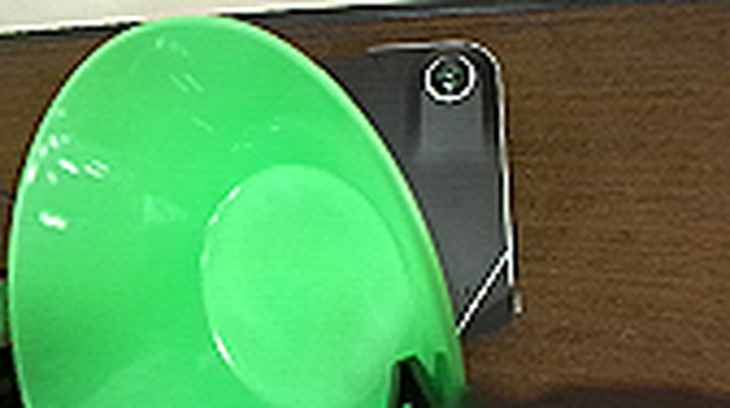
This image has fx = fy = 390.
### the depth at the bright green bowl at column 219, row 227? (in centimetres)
About 18.6 centimetres.

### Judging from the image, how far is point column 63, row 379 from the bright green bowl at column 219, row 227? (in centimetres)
approx 9.0 centimetres

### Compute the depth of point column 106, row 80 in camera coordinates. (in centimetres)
15.6 centimetres from the camera.

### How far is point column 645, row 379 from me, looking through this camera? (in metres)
Approximately 0.648 metres.

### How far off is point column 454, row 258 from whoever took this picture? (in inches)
Close to 16.5 inches.

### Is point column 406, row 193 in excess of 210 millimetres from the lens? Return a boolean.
False

